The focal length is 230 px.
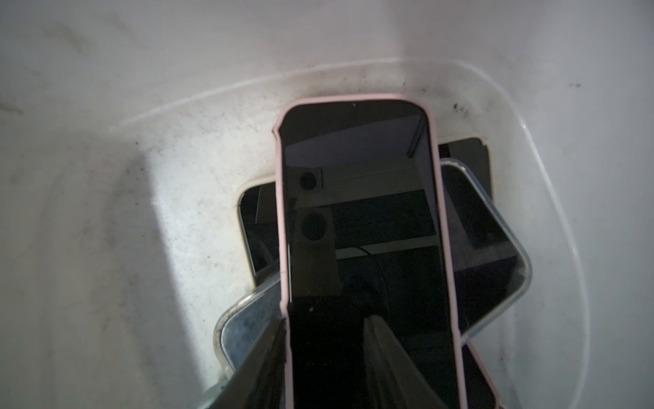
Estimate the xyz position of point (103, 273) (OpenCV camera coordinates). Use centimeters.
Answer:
(-11.0, 3.3, 11.4)

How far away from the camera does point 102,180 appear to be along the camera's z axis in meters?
0.112

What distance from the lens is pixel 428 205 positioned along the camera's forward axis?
0.358 feet

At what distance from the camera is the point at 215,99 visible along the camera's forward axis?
0.118 meters

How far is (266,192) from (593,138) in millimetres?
167

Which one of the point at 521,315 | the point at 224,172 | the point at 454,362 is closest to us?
the point at 454,362

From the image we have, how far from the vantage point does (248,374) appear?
0.068m

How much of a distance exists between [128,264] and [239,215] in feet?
0.207

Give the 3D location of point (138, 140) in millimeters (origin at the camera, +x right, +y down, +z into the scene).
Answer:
(-92, -29, 114)

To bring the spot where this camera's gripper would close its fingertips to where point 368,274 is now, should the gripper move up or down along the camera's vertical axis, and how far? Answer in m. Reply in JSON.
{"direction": "up", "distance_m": 0.020}

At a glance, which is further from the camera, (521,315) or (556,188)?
(521,315)

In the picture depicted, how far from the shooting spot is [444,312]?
0.334 feet

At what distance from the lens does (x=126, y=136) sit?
11.3 centimetres

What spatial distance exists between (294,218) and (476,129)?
124mm

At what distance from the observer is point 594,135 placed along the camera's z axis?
0.114 meters

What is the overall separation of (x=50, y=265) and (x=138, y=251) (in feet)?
0.099

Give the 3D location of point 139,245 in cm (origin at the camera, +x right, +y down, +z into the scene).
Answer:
(-9.7, 2.2, 12.1)

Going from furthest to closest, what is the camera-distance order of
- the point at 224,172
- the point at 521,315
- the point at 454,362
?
the point at 521,315
the point at 224,172
the point at 454,362

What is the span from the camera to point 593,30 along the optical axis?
107mm

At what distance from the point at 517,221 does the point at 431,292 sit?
0.321ft

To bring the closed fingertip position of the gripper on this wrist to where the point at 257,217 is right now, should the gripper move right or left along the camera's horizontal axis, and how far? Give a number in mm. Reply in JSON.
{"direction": "left", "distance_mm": 36}

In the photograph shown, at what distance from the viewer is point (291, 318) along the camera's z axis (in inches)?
3.88

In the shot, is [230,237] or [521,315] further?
[521,315]

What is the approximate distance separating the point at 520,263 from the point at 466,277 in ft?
0.097

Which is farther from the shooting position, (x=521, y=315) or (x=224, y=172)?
(x=521, y=315)

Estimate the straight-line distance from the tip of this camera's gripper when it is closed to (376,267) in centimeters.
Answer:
3.4

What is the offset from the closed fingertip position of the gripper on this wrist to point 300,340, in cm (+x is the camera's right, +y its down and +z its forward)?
(-1.0, 0.4, 0.2)
